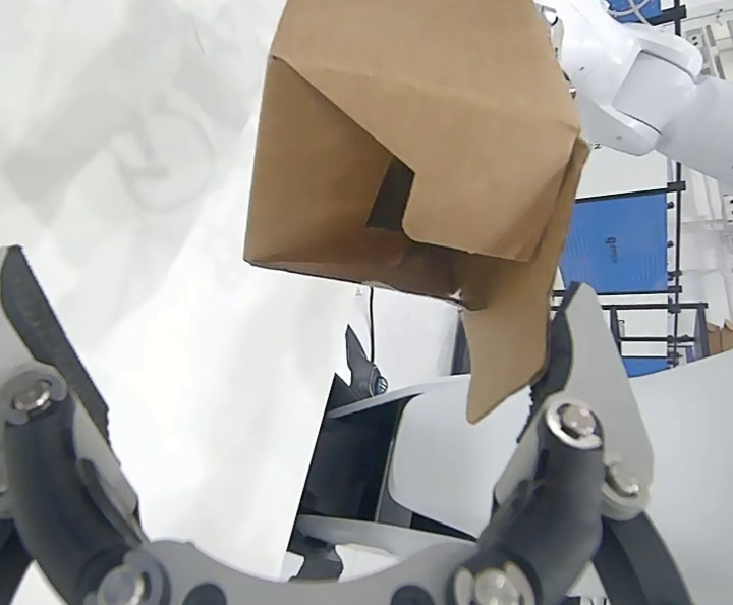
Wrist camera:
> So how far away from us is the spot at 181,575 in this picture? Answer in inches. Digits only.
2
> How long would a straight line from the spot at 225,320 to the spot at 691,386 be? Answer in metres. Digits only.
0.41
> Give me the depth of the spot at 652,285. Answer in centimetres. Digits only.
414
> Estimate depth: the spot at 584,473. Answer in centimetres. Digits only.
8
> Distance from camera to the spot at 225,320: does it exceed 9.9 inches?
Yes
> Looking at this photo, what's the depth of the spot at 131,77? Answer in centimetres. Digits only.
27
